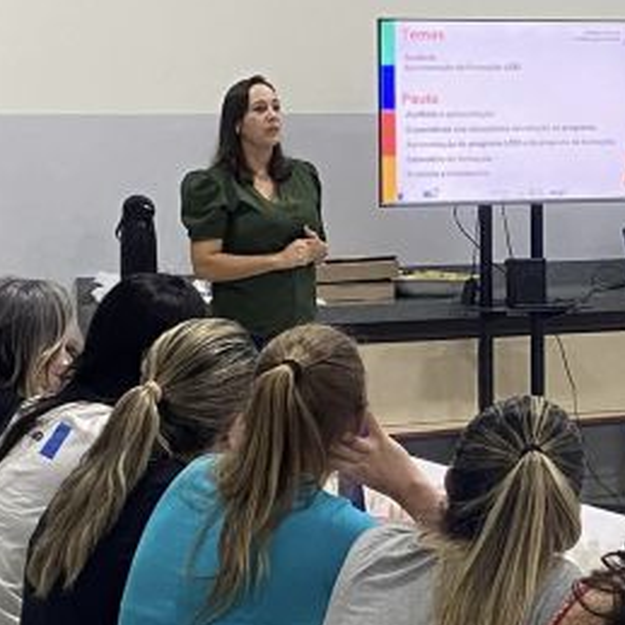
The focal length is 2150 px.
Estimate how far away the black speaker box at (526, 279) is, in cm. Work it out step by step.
Endpoints: (526, 258), (526, 307)
Real span ~ 16.4 cm
Span in the image = 307 - 258 = 49 px
Distance = focal length * real span / span in the image = 2150 * 16.4 / 49 = 719.6 cm
